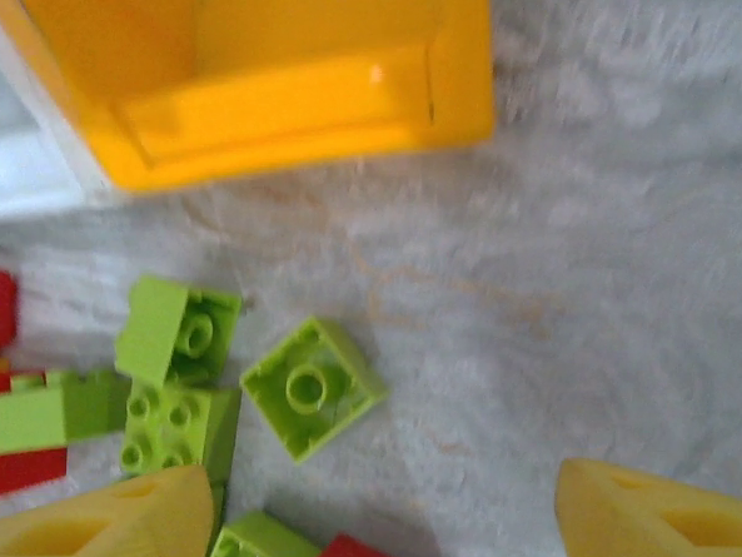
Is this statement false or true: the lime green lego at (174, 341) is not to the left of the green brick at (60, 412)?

true

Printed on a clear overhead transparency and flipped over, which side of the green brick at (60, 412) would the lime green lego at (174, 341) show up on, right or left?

left

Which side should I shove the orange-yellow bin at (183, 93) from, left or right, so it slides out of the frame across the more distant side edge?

left

